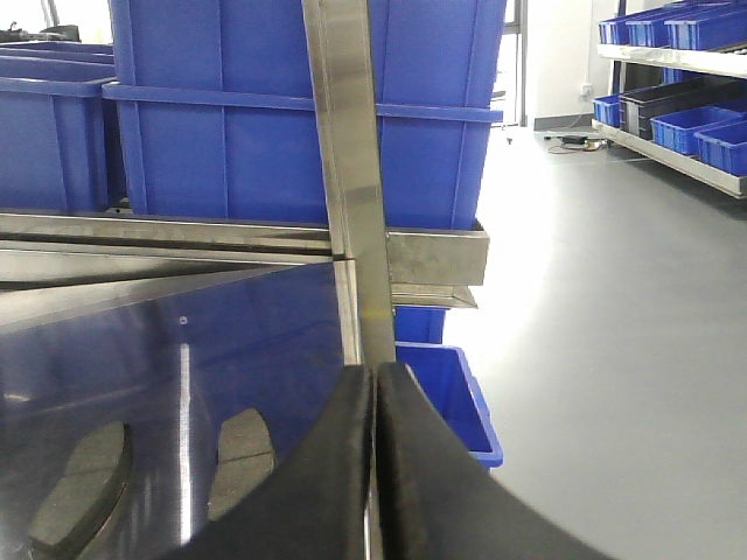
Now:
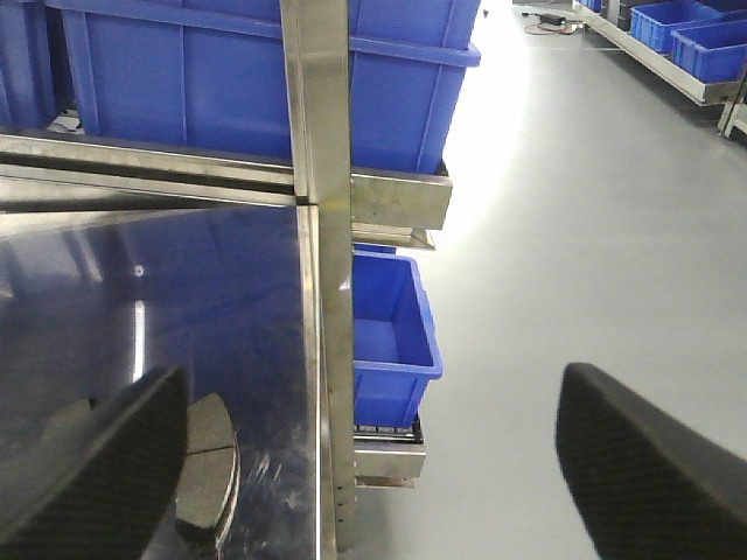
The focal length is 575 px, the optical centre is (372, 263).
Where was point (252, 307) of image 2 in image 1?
[291, 341]
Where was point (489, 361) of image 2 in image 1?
[555, 466]
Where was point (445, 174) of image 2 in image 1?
[480, 229]
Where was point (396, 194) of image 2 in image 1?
[432, 251]
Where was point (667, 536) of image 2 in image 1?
on the gripper
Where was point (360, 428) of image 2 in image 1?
hidden
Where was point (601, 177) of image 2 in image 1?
[647, 274]
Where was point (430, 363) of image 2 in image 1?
[487, 449]
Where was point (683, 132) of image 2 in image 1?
[724, 225]
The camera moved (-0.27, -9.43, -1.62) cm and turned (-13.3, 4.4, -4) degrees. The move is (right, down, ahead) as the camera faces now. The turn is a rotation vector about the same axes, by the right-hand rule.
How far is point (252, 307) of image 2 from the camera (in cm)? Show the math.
Same point in image 1: (291, 341)
Lens distortion: small
Corrected for the turn = (291, 341) rotated by (13.3, -4.4, 4) degrees = (245, 200)
Disparity in y = 200 - 307 = -107 px
Pixels from centre = 200 - 263 = -63 px
Depth = (focal length × move down - pixels from centre × move ahead) / disparity = (575 × (-9.43) - (-63) × (-1.62)) / (-107) = (-5422.25 - 102.06) / (-107) = -5524.31 / (-107) = 51.6 cm
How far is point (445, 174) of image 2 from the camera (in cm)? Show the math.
Same point in image 1: (480, 229)
Lens distortion: small
Corrected for the turn = (480, 229) rotated by (13.3, -4.4, 4) degrees = (445, 98)
Disparity in y = 98 - 174 = -76 px
Pixels from centre = 98 - 263 = -165 px
Depth = (focal length × move down - pixels from centre × move ahead) / disparity = (575 × (-9.43) - (-165) × (-1.62)) / (-76) = (-5422.25 - 267.3) / (-76) = -5689.55 / (-76) = 74.9 cm
